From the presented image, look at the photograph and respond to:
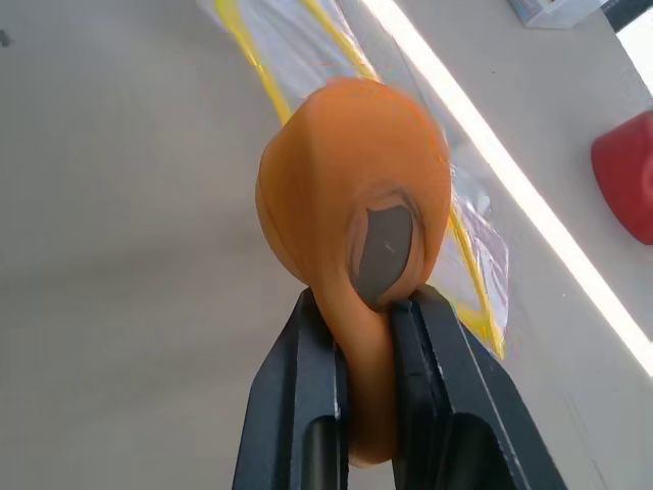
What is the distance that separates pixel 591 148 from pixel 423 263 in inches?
14.62

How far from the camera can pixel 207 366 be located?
0.14 metres

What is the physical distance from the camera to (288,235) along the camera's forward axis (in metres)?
0.07

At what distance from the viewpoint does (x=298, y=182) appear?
0.07m

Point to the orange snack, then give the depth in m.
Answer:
[352, 218], 0.067 m

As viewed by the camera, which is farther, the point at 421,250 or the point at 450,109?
the point at 450,109

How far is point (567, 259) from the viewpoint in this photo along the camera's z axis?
0.28m

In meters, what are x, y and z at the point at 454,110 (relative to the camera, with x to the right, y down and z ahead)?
(0.091, -0.095, 0.277)

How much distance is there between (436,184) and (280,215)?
2.9 cm

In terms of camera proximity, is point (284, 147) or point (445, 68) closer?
point (284, 147)

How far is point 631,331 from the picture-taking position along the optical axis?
0.28 meters

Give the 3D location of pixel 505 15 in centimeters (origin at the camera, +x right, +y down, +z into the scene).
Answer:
(17.0, -21.7, 37.1)

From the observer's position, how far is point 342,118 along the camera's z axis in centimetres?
6.6

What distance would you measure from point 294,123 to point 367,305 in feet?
0.11

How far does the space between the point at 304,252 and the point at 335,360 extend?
0.060 feet

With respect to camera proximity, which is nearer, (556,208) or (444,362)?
(444,362)

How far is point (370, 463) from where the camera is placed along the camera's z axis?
6.8 centimetres

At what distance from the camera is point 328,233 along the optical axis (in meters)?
0.07
